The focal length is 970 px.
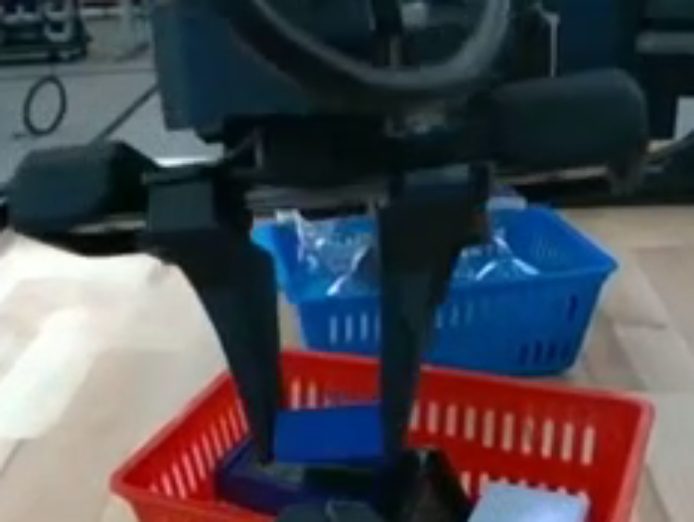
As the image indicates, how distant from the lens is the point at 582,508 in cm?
32.2

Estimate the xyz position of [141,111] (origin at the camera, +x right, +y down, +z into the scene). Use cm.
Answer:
(-99.0, -70.0, 461.3)

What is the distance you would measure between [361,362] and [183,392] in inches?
5.35

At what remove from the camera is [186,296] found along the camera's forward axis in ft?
1.918

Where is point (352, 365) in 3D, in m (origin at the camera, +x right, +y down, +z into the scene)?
(0.001, 0.041, 0.372)

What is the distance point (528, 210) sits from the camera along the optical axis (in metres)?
0.524

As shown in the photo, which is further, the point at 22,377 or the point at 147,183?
the point at 22,377

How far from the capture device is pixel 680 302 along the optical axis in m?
0.558

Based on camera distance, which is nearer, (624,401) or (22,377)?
(624,401)

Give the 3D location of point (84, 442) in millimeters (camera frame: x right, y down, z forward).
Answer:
(-121, 83, 428)

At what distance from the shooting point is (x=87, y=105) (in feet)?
15.624

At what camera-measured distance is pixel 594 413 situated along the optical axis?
0.343 metres

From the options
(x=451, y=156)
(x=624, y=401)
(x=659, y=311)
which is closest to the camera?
(x=451, y=156)

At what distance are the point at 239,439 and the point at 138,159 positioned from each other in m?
0.122

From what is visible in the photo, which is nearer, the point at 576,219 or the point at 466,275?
the point at 466,275

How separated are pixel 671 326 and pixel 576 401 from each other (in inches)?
8.09

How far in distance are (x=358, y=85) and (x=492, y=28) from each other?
0.153 feet

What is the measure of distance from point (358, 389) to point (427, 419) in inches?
1.13

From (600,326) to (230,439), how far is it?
9.78 inches

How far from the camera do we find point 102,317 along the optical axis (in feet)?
1.832

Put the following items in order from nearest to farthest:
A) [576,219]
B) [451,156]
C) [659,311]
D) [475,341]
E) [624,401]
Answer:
[451,156]
[624,401]
[475,341]
[659,311]
[576,219]

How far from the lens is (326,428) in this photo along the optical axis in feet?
0.981

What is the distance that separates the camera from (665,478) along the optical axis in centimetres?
39.5
